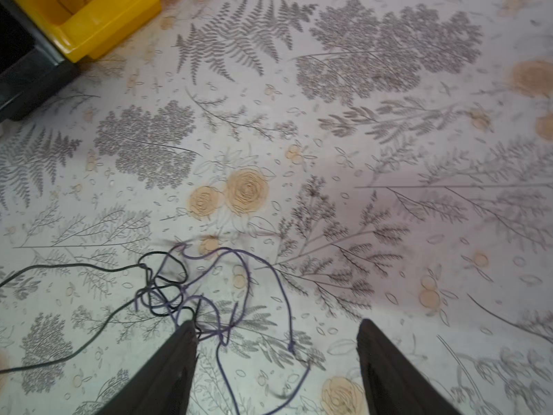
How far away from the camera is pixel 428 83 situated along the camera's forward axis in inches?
7.51

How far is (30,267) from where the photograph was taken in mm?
237

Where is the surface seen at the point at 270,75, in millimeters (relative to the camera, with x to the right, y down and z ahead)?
(-6, -121, 224)

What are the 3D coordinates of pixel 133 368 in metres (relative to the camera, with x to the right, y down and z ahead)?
(-0.119, 0.125, 0.196)

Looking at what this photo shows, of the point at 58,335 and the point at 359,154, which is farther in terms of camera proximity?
the point at 58,335

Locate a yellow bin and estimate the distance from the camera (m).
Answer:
[100,25], 0.238 m

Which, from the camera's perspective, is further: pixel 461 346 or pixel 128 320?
pixel 128 320

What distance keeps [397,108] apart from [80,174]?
32.0 centimetres

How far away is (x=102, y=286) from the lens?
217 mm

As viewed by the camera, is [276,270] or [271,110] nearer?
[276,270]

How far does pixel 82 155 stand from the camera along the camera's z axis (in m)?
0.254

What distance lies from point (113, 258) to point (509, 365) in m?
0.311

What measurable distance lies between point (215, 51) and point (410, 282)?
10.70 inches

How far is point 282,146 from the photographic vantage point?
20.7 cm

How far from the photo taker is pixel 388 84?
19.8 cm

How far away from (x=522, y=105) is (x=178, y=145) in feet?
0.948

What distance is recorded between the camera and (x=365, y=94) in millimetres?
200

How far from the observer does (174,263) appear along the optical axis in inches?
8.11
